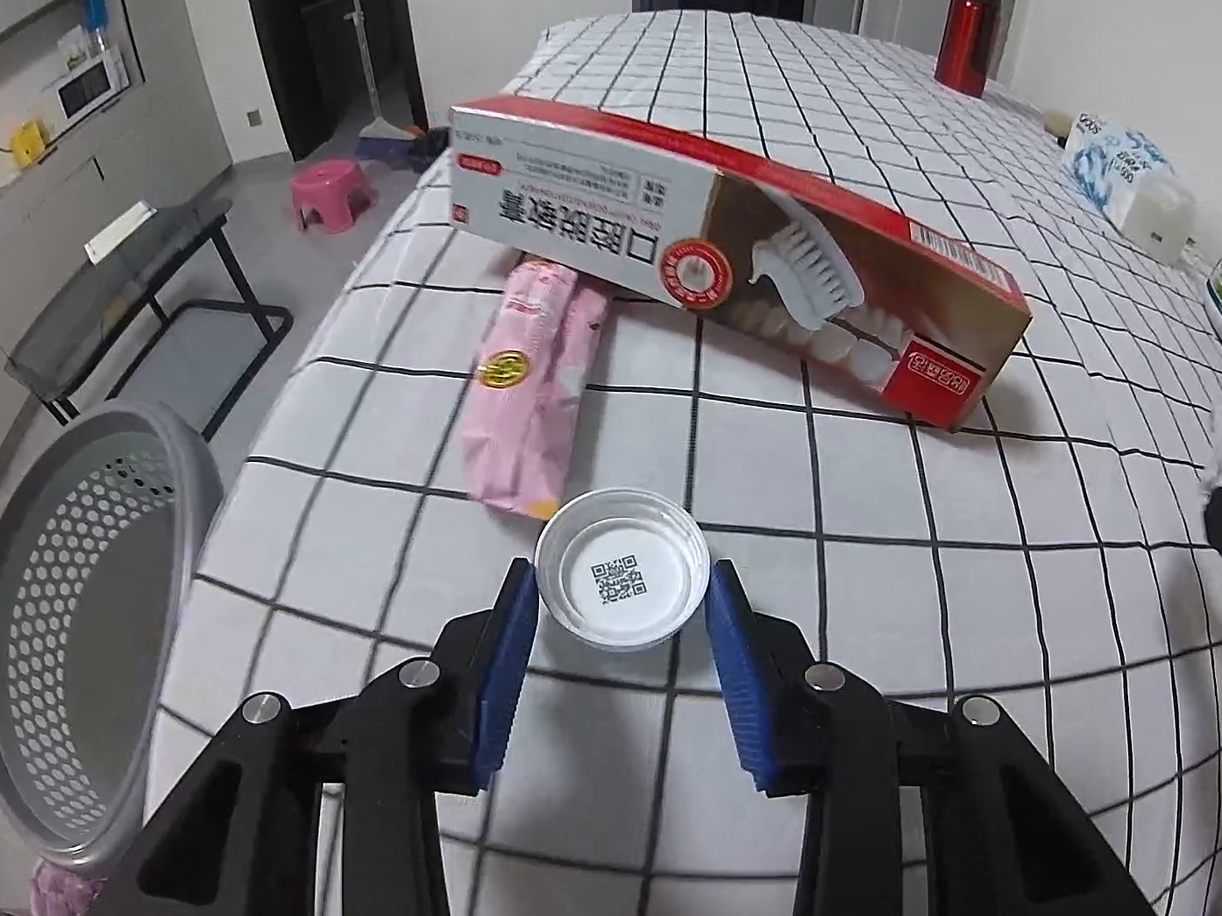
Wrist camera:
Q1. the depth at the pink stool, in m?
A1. 1.507

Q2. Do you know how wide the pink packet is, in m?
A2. 0.033

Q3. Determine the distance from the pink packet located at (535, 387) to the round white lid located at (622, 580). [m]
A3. 0.062

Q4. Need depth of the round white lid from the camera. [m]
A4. 0.127

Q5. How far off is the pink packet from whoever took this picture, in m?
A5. 0.156

